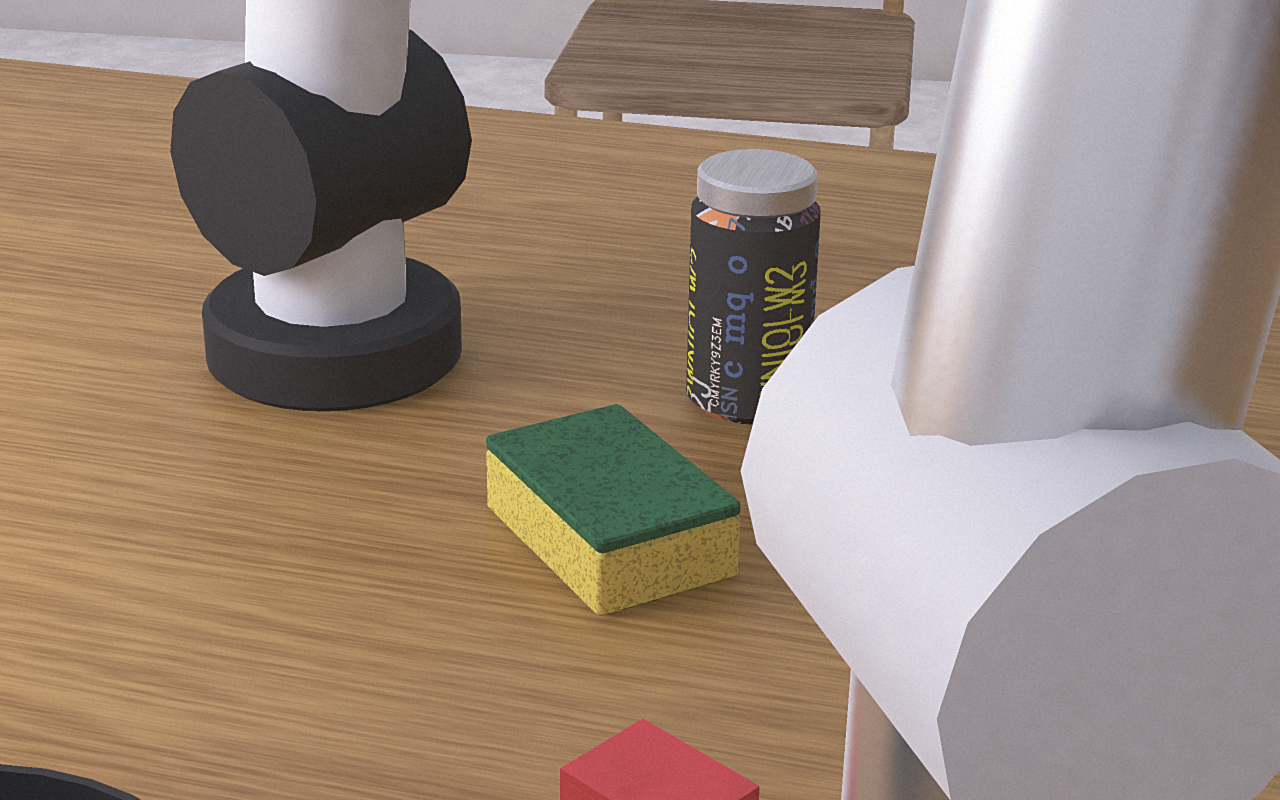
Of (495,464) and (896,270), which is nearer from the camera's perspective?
(896,270)

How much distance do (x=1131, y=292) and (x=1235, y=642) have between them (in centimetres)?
8.6

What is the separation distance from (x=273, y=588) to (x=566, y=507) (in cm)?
12.7

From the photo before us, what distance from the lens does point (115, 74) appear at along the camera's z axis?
1.45 metres

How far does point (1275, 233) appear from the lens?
1.407 ft

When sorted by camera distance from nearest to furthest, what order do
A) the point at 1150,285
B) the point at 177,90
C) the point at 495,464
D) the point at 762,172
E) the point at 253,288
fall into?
the point at 1150,285 < the point at 495,464 < the point at 762,172 < the point at 253,288 < the point at 177,90

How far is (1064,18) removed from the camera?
0.41 m

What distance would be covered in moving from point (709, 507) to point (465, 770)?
163mm

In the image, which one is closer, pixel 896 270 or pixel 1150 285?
pixel 1150 285

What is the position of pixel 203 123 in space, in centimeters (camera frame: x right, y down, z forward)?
(-20.6, -13.0, 94.5)

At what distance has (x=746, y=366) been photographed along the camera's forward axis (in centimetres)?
95.1

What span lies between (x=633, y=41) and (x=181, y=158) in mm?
1646

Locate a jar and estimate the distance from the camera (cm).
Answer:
[749, 275], 93.0 cm

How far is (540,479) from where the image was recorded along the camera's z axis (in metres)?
0.84

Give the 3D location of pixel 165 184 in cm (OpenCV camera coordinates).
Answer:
(-29.6, -13.4, 125.0)

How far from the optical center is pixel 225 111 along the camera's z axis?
36.69 inches

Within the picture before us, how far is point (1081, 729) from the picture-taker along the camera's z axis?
44.4cm

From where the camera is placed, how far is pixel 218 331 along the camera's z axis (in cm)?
98.1
